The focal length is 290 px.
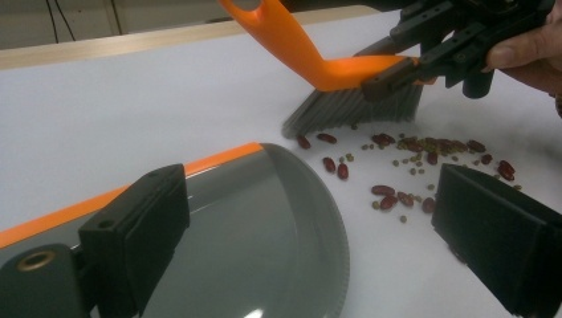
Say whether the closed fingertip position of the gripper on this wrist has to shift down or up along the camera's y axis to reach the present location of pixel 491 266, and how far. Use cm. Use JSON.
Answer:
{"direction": "down", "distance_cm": 2.0}

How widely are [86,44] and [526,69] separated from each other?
19.14 inches

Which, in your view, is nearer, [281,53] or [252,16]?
[252,16]

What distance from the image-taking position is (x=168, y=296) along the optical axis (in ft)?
0.493

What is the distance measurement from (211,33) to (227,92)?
0.658ft

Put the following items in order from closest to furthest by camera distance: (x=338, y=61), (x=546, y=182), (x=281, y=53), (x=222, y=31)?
(x=281, y=53) < (x=338, y=61) < (x=546, y=182) < (x=222, y=31)

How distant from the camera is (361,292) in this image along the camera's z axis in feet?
0.548

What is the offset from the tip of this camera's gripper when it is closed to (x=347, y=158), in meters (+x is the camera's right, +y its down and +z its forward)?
(0.048, -0.008, 0.135)

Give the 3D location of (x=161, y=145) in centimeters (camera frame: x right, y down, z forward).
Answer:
(-9.7, -1.2, 23.2)

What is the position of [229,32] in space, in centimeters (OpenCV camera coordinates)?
(-8.2, -20.2, 45.7)

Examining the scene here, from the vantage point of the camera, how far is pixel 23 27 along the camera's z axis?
100.3 centimetres

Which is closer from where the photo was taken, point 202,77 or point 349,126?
point 349,126

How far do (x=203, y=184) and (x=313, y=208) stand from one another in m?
0.078

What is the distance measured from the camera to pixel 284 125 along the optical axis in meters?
0.265

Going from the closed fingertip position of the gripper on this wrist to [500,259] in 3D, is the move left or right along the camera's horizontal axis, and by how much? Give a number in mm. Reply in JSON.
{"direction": "right", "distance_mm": 44}

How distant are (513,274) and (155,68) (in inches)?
13.25

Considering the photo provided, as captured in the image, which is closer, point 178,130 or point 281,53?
point 281,53

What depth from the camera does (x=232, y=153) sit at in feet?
0.755

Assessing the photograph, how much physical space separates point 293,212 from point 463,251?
0.402 feet

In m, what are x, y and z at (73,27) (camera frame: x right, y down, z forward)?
(-0.821, -0.523, 1.127)

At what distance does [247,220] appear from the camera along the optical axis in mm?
189

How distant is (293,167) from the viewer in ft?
0.676

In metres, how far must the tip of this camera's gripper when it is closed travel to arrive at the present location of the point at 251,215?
0.089

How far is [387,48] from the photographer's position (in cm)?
23.4

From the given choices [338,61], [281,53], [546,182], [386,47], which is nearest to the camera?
[281,53]

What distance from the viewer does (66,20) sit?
109.7 centimetres

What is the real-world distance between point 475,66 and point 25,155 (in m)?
0.329
